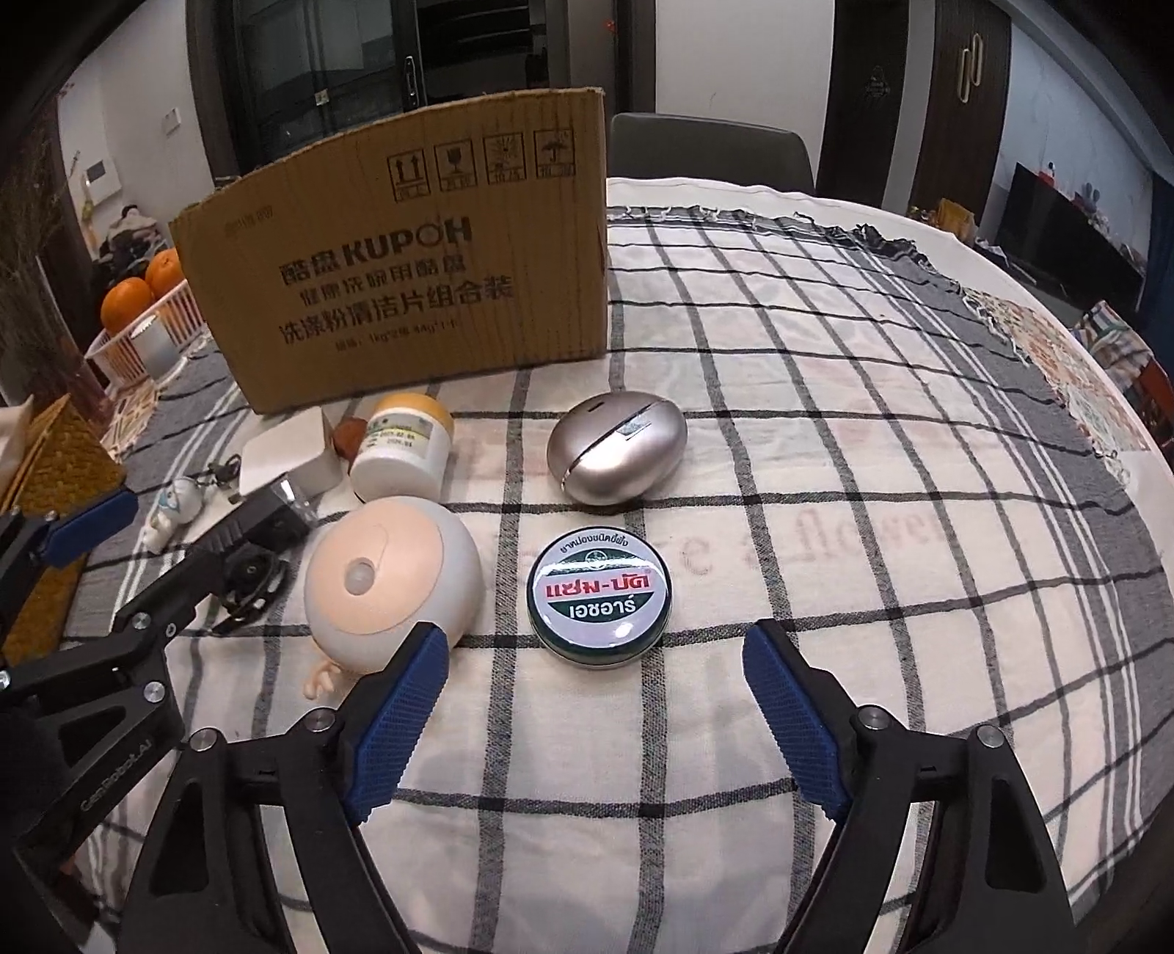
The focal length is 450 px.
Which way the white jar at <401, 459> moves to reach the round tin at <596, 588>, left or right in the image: right.
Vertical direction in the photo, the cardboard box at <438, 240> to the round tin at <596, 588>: down.
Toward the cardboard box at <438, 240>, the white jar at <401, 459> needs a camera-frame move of 0.2 centimetres right, 10.4 centimetres up and 1.3 centimetres forward.
